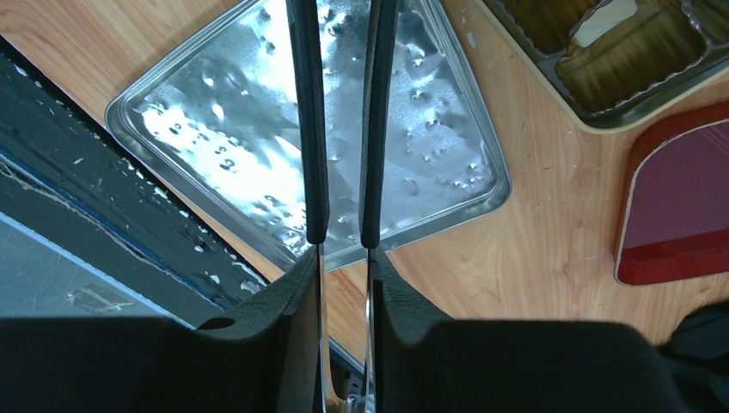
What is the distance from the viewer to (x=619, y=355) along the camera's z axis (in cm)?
3.2

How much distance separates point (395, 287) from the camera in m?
0.097

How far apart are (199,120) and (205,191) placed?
0.188ft

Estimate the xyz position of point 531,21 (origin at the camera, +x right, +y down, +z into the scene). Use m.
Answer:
(0.062, -0.066, 0.133)

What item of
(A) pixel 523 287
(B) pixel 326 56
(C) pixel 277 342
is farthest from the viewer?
(A) pixel 523 287

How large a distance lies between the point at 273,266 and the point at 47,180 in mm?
168

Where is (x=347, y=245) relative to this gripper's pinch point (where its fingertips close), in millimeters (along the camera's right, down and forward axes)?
(-5, 13, 142)

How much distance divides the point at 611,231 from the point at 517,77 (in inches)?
6.67

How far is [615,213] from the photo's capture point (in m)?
0.270

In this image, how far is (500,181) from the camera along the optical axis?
0.797ft

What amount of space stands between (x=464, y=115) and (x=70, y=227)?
0.965ft

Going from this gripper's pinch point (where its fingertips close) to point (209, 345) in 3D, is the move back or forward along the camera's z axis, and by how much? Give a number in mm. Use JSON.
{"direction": "back", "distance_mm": 106}

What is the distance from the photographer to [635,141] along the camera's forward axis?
22.2cm

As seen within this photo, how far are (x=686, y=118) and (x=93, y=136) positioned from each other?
34.3cm

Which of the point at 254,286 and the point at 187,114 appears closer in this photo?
the point at 187,114

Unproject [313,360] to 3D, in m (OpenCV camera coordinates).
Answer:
(-0.014, 0.046, 0.109)

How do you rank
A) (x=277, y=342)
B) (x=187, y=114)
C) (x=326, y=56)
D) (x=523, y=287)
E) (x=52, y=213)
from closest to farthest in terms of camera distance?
(x=277, y=342), (x=326, y=56), (x=187, y=114), (x=52, y=213), (x=523, y=287)

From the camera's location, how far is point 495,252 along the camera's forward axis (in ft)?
1.000

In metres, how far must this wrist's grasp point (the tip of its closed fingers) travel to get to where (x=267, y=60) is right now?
0.107

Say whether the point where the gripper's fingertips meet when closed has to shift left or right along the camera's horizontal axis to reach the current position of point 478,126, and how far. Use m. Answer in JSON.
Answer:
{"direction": "right", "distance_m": 0.074}

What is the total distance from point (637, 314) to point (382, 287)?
0.410m

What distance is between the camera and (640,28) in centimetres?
15.0

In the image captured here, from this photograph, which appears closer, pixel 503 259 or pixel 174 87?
pixel 174 87

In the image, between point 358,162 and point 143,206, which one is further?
point 143,206

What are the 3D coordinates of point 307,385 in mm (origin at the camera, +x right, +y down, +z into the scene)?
(-15, 50, 103)

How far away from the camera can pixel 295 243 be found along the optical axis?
291 mm

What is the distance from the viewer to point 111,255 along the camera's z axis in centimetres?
30.2
